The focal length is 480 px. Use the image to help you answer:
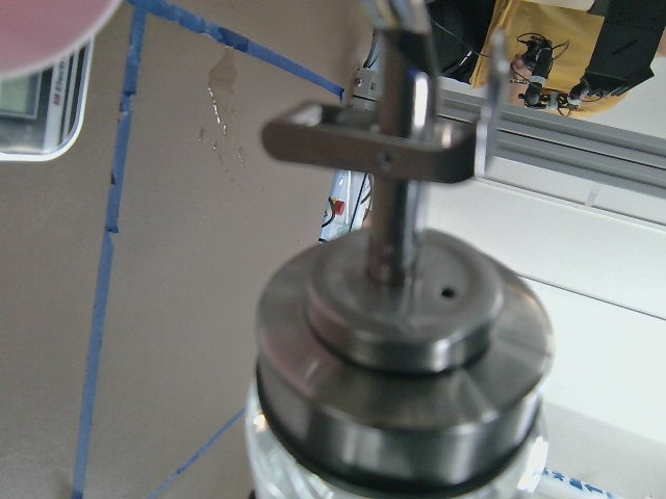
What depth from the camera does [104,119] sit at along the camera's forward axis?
0.254 meters

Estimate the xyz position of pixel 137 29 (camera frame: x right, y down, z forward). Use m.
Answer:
(-0.105, -0.117, 0.256)

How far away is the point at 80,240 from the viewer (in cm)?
26.4

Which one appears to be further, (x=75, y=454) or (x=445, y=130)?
(x=75, y=454)

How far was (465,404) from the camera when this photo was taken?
0.110m

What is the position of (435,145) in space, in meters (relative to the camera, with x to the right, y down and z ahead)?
(0.025, -0.025, 0.117)

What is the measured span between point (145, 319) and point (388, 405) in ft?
0.911

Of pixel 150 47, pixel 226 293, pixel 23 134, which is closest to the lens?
pixel 23 134

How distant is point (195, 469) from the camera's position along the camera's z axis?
512 millimetres

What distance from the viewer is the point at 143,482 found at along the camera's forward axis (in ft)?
1.356

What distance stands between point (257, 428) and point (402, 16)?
0.112 m

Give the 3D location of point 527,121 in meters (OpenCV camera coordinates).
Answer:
(0.216, -0.143, 0.540)

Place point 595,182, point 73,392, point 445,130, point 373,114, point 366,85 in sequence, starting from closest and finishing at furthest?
point 445,130 < point 373,114 < point 73,392 < point 595,182 < point 366,85

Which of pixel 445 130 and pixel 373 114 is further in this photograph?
pixel 373 114

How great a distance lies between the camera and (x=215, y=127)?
14.00 inches

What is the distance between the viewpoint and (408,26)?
0.365 feet

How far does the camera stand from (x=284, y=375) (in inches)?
4.66

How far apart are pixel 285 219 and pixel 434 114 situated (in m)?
0.431

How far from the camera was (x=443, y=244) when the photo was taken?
0.142 meters

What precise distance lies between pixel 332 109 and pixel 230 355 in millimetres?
408

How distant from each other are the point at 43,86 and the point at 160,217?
0.463ft

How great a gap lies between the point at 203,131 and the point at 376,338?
27.2cm
